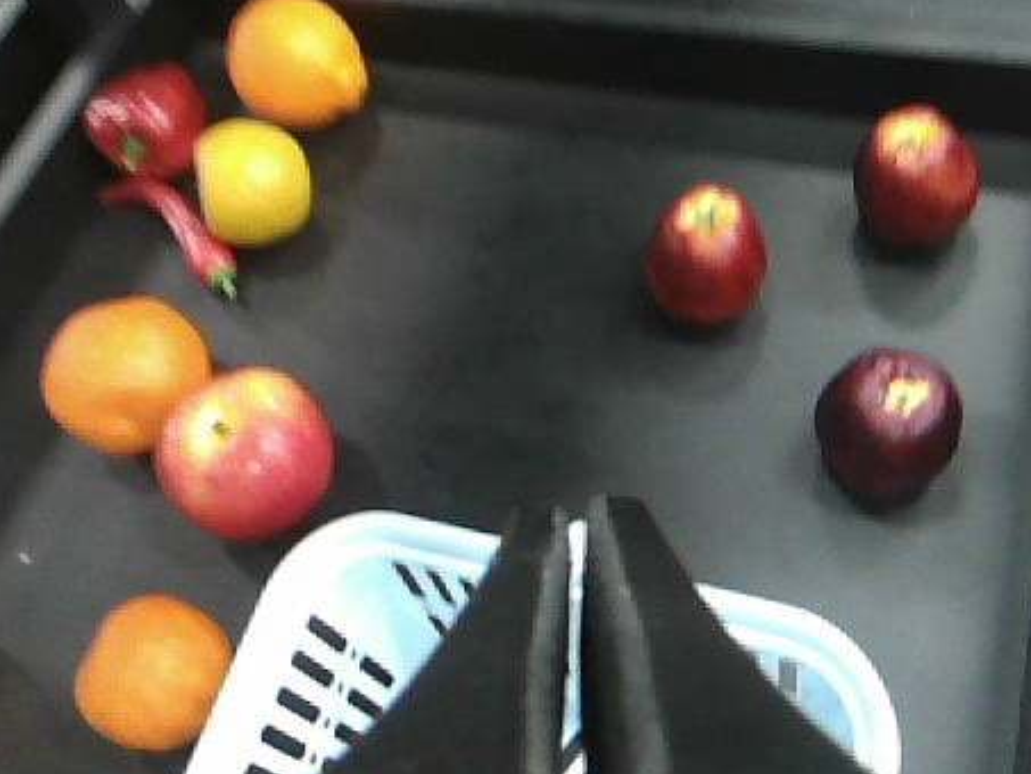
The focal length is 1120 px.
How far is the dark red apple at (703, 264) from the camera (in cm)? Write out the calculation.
True size ≈ 8.3 cm
Edges: (678, 316), (739, 194)
Apparent size = sqrt((739 - 678)^2 + (316 - 194)^2) = 136 px
Distance = focal length * true size / apparent size = 1120 * 8.3 / 136 = 68.4 cm
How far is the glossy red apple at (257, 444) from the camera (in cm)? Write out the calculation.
True size ≈ 9.3 cm
Edges: (187, 515), (308, 394)
Apparent size = sqrt((308 - 187)^2 + (515 - 394)^2) = 171 px
Distance = focal length * true size / apparent size = 1120 * 9.3 / 171 = 60.9 cm
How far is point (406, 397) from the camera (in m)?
0.727
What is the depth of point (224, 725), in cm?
47.8
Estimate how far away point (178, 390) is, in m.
0.688
